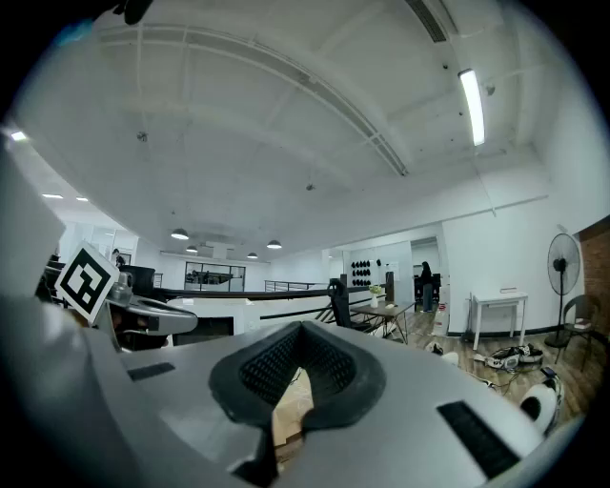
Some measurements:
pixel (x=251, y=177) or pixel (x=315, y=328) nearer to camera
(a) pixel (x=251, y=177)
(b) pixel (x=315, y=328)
b
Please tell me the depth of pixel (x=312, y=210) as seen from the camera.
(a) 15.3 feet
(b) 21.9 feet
a
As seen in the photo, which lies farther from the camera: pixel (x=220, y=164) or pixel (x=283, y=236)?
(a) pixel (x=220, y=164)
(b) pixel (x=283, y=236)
b
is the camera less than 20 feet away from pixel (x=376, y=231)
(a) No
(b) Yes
b
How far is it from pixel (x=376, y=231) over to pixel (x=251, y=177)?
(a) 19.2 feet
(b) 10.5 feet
b
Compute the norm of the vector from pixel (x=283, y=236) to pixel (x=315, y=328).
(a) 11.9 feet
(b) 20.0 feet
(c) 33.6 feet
b
